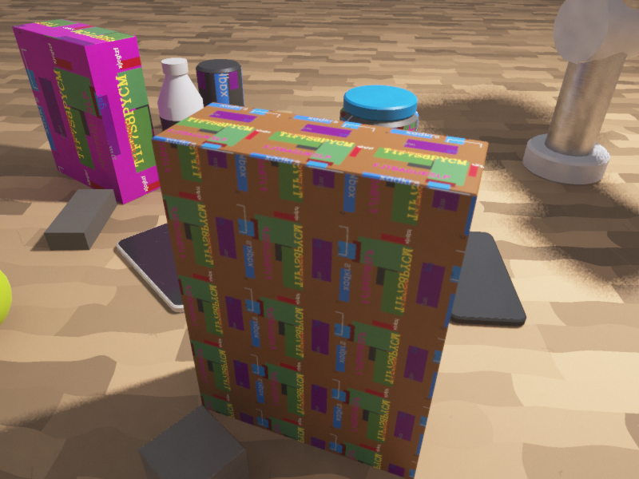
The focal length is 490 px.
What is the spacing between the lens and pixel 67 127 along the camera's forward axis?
61.0 centimetres

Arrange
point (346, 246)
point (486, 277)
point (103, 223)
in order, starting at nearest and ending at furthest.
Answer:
point (346, 246) < point (486, 277) < point (103, 223)

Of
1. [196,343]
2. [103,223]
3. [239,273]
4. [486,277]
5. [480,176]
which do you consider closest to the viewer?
[480,176]

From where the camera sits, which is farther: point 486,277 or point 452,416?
point 486,277

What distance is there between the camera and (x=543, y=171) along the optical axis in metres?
0.68

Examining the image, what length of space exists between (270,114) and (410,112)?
10.91 inches

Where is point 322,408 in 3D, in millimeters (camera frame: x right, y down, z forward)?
(2, 109, 313)

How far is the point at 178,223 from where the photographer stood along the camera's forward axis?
27.0cm

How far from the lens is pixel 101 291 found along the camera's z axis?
0.47 m

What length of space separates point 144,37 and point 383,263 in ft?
4.62

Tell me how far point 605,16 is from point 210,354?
56.9cm

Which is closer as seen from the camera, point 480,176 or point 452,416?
point 480,176

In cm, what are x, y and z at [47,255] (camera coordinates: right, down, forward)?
(-29.3, 1.7, 52.3)

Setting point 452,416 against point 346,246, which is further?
point 452,416

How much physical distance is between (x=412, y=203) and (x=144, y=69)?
3.532 feet

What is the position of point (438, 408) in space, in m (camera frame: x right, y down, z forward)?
(0.090, 0.128, 0.369)

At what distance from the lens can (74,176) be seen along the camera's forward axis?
662mm

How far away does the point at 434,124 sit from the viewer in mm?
859

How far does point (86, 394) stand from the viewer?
14.74 inches

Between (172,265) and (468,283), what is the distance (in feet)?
0.98

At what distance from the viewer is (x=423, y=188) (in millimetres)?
207

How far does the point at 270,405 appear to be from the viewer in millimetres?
333

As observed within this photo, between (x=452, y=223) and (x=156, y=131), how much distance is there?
0.71 m
